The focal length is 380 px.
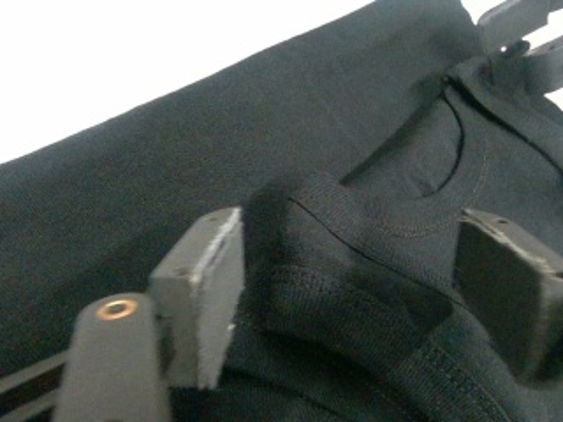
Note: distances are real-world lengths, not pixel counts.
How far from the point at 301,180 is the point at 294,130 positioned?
0.03 meters

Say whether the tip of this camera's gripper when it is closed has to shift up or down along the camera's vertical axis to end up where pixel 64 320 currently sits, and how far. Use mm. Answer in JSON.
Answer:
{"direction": "down", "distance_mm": 22}

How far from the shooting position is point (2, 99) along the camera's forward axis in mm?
134

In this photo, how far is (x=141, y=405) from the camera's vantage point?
0.05 metres

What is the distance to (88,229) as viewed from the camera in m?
0.12

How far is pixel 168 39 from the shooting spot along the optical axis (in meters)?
0.17

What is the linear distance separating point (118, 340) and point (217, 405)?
47 mm

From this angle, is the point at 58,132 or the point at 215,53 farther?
the point at 215,53

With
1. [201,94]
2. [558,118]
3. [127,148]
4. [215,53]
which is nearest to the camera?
[127,148]

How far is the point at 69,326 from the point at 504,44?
0.809 feet

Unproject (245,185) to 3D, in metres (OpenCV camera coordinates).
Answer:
(-0.013, -0.010, 0.144)

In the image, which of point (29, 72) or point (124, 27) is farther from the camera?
point (124, 27)

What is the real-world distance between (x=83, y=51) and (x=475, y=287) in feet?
0.52

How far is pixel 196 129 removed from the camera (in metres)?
0.15

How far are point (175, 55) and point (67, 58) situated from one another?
4.0cm

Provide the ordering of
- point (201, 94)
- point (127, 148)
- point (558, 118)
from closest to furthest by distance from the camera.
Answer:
point (127, 148)
point (201, 94)
point (558, 118)

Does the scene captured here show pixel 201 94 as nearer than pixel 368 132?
Yes

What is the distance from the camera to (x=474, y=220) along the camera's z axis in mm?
89

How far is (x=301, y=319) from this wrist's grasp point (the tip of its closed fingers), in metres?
0.03

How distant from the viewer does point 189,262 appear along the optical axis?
7.1 centimetres

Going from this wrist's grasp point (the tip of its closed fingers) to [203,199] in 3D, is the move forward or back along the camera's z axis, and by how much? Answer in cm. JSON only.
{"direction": "forward", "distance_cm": 2.4}

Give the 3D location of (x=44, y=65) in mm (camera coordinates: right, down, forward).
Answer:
(-85, -52, 145)

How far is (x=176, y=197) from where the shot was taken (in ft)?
0.44

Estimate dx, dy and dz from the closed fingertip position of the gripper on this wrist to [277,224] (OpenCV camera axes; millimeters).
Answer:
(-21, -3, 25)

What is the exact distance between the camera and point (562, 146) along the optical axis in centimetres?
19.3

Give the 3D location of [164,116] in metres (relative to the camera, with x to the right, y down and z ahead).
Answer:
(-0.042, -0.034, 0.143)

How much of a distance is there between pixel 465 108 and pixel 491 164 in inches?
1.46
